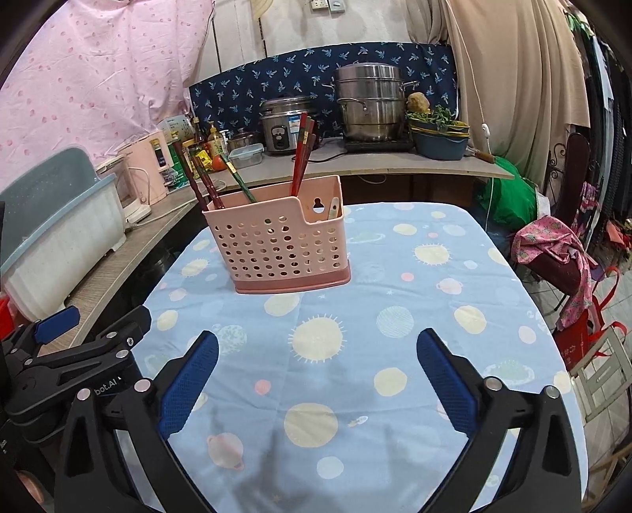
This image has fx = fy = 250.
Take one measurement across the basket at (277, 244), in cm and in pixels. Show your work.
Actual size ~ 15.9 cm
Edge pixels: (270, 185), (285, 292)
Apparent size = sqrt((285 - 270)**2 + (292 - 185)**2) = 108 px
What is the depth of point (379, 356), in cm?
25.6
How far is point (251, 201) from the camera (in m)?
0.335
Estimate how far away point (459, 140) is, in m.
0.670
